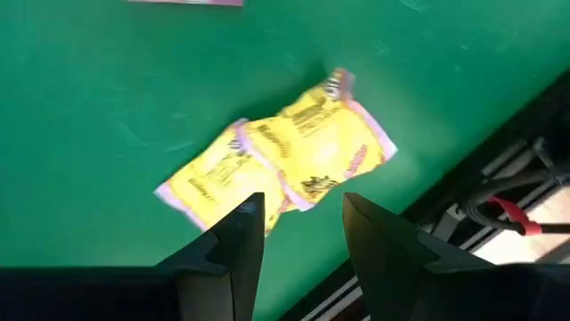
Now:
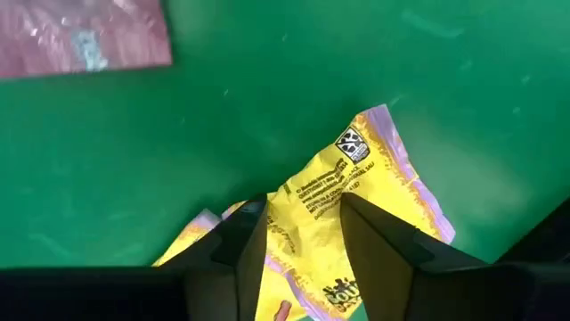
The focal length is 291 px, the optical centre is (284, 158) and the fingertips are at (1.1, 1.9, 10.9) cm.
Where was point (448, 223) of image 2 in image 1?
[390, 141]
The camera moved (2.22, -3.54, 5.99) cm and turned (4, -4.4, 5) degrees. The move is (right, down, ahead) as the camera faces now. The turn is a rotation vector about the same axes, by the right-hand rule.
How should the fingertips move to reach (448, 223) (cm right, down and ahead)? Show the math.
Match in image 1: (390, 141)
Lens distortion: small
Corrected for the turn = (390, 141) rotated by (-4, 4.4, -5) degrees = (415, 151)
Parallax in y = 151 − 223 = -72 px
Pixels from centre = 151 − 158 = -7 px
Depth = (focal length × move down − pixels from centre × move ahead) / parallax = (291 × (-3.54) − (-7) × 5.99) / (-72) = (-1030.14 − (-41.93)) / (-72) = -988.21 / (-72) = 13.7 cm
Right of the camera = (x − centre x) × depth / focal length = (448 − 284) × 13.7 / 291 = 7.7 cm
Down from the camera = (y − centre y) × depth / focal length = (223 − 158) × 13.7 / 291 = 3.1 cm
Offset = (right, down, depth) − fingertips = (7.7, 3.1, 13.7) − (1.1, 1.9, 10.9) = (6.6, 1.2, 2.8) cm
Would the fingertips close on that exact spot? no
